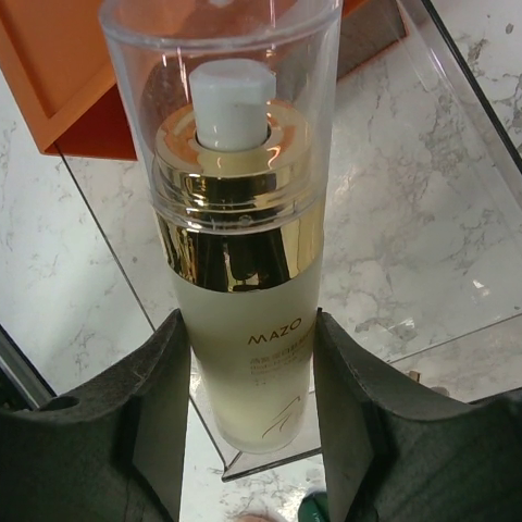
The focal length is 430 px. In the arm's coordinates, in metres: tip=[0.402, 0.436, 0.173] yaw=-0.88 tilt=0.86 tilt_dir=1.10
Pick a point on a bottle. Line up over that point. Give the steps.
Bottle: pixel (240, 273)
Going straight down, the gripper lands at: (254, 321)
Gap right in the image ≈ 0.015 m (as if seen from straight overhead; perspective puts the point's pixel left of the landing spot)
Gap up in the image ≈ 0.021 m
Image right, in the arm's axes = (cos(yaw), sin(yaw)) = (cos(-0.88), sin(-0.88)) = (0.637, -0.771)
Image up, in the arm's axes = (-sin(yaw), cos(yaw)) = (0.771, 0.637)
Move = gap right × image right + gap up × image up = 0.015 × (0.637, -0.771) + 0.021 × (0.771, 0.637) = (0.026, 0.002) m
Goal = tip + move = (0.402, 0.436) + (0.026, 0.002) = (0.428, 0.438) m
Distance to move = √(0.026² + 0.002²) = 0.026 m
Already lined up (within 0.02 m)? 0.026 ≥ 0.02, so no
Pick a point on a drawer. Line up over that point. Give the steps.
Drawer: pixel (425, 250)
Going straight down, the gripper lands at: (254, 321)
Gap right in the image ≈ 0.047 m
Gap up in the image ≈ 0.016 m
Image right, in the arm's axes = (cos(yaw), sin(yaw)) = (cos(-0.88), sin(-0.88)) = (0.637, -0.771)
Image up, in the arm's axes = (-sin(yaw), cos(yaw)) = (0.771, 0.637)
Move = gap right × image right + gap up × image up = 0.047 × (0.637, -0.771) + 0.016 × (0.771, 0.637) = (0.042, -0.026) m
Goal = tip + move = (0.402, 0.436) + (0.042, -0.026) = (0.444, 0.410) m
Distance to move = √(0.042² + (-0.026)²) = 0.049 m
Already lined up (within 0.02 m)? 0.049 ≥ 0.02, so no
